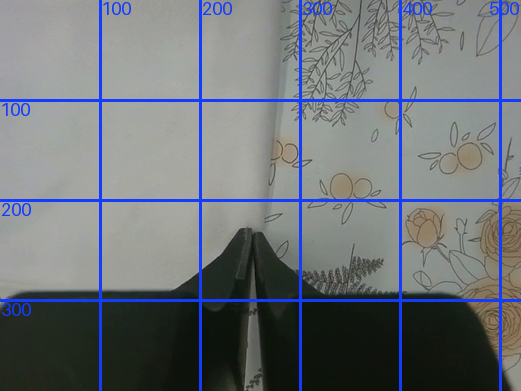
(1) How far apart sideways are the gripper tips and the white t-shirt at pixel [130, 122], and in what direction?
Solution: Probably 58mm left.
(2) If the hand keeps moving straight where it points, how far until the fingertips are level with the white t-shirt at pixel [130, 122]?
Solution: 44mm from the fingertips.
